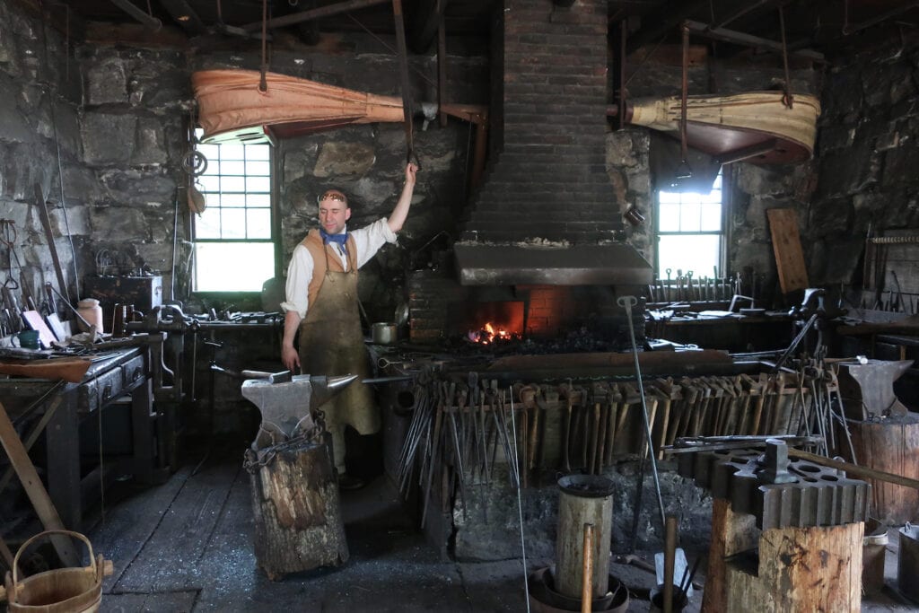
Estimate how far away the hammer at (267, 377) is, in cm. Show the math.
Opposite edges: (241, 374), (292, 375)
Physical span parallel to the image plane ≈ 25.7 cm
Span in pixels = √((292 − 241)² + (375 − 374)²) = 51 px
Focal length ≈ 720 px
Depth = focal length × physical span ÷ span in pixels = 720 × 25.7 ÷ 51 = 362.8 cm
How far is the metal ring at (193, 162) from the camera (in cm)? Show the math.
Opposite edges: (185, 154), (205, 171)
Physical span parallel to the image plane ≈ 21.3 cm
Span in pixels = √((205 − 185)² + (171 − 154)²) = 26 px
Depth = focal length × physical span ÷ span in pixels = 720 × 21.3 ÷ 26 = 589.8 cm
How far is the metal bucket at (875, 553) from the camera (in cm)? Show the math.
Opposite edges: (877, 520), (868, 597)
Physical span parallel to the image plane ≈ 38.1 cm
Span in pixels = √((877 − 868)² + (597 − 520)²) = 78 px
Depth = focal length × physical span ÷ span in pixels = 720 × 38.1 ÷ 78 = 351.7 cm
